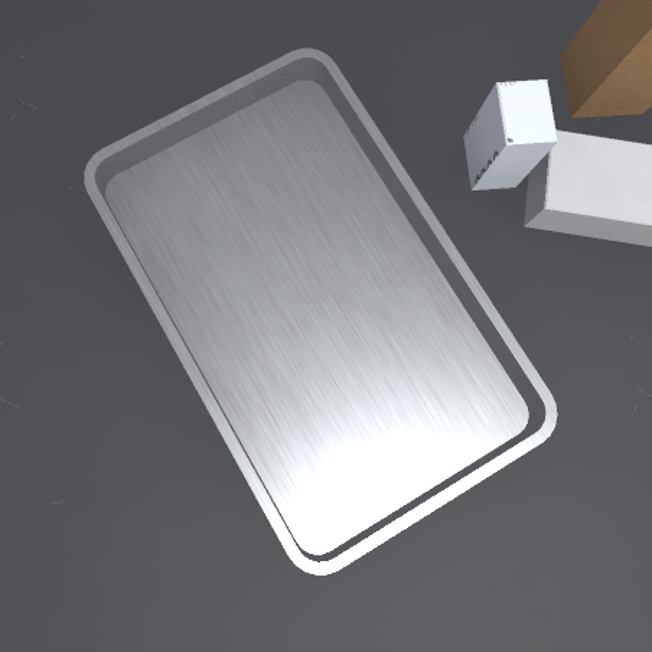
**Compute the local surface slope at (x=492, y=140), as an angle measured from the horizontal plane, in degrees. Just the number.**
90

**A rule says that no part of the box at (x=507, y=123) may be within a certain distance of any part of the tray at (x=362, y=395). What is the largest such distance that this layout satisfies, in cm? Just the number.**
3.6

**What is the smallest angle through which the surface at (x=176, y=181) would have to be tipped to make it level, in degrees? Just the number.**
0

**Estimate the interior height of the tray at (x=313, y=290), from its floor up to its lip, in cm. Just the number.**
2.2

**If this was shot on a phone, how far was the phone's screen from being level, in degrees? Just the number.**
11

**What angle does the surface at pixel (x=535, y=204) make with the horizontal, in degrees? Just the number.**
90

